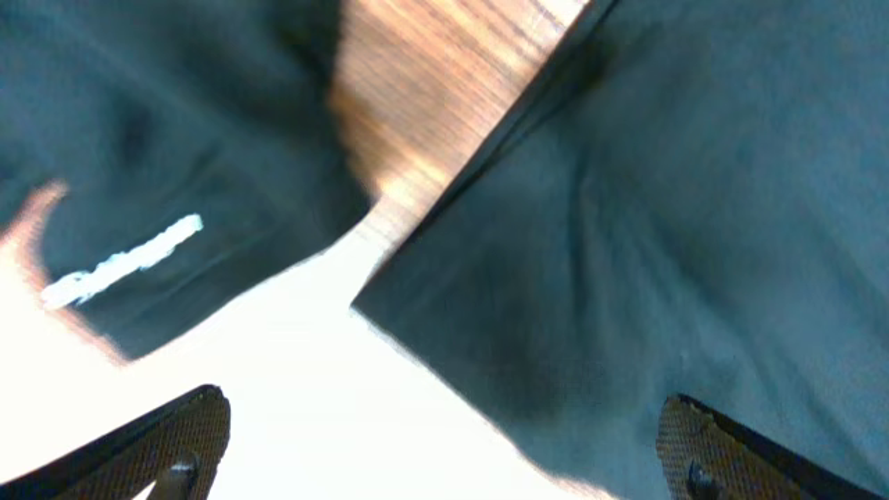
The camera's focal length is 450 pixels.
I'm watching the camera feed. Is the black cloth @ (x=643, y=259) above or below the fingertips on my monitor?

Above.

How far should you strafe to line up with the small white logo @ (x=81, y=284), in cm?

Left by 13.2 centimeters.

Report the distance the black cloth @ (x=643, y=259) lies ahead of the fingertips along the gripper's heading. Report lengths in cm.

Around 7.3 centimeters.

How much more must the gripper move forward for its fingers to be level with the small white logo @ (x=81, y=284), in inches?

Around 2.7 inches.

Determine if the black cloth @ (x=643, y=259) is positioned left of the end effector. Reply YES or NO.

NO.

